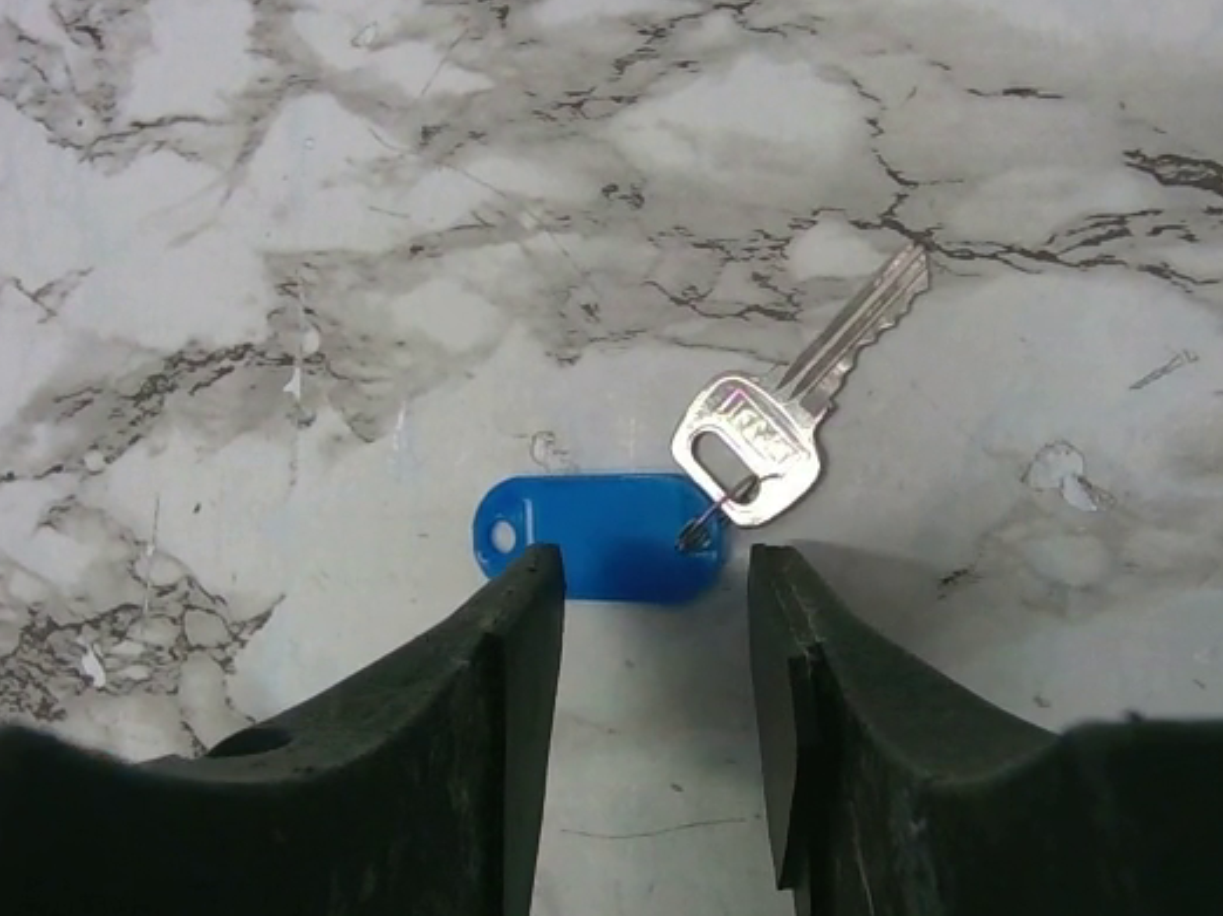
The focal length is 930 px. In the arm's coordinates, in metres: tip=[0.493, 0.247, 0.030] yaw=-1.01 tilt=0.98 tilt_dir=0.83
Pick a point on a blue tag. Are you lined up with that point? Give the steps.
Blue tag: at (612, 525)
Spot straight below the gripper: (675, 559)
Offset right in the image ≈ -0.012 m
Offset up in the image ≈ 0.006 m
Image right, in the arm's axes = (cos(yaw), sin(yaw)) = (cos(-1.01), sin(-1.01)) = (0.532, -0.847)
Image up, in the arm's axes = (-sin(yaw), cos(yaw)) = (0.847, 0.532)
Move = offset right × image right + offset up × image up = -0.012 × (0.532, -0.847) + 0.006 × (0.847, 0.532) = (-0.001, 0.013) m
New position = tip + move = (0.493, 0.247) + (-0.001, 0.013) = (0.492, 0.260) m
Distance to move = √((-0.001)² + 0.013²) = 0.013 m
Lined up (within 0.02 m)? 0.013 < 0.02, so yes
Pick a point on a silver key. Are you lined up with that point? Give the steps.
Silver key: at (769, 415)
Spot straight below the gripper: (675, 559)
Offset right in the image ≈ 0.016 m
Offset up in the image ≈ 0.024 m
Image right, in the arm's axes = (cos(yaw), sin(yaw)) = (cos(-1.01), sin(-1.01)) = (0.532, -0.847)
Image up, in the arm's axes = (-sin(yaw), cos(yaw)) = (0.847, 0.532)
Move = offset right × image right + offset up × image up = 0.016 × (0.532, -0.847) + 0.024 × (0.847, 0.532) = (0.029, -0.001) m
New position = tip + move = (0.493, 0.247) + (0.029, -0.001) = (0.522, 0.246) m
Distance to move = √(0.029² + (-0.001)²) = 0.029 m
Lined up (within 0.02 m)? 0.029 ≥ 0.02, so no
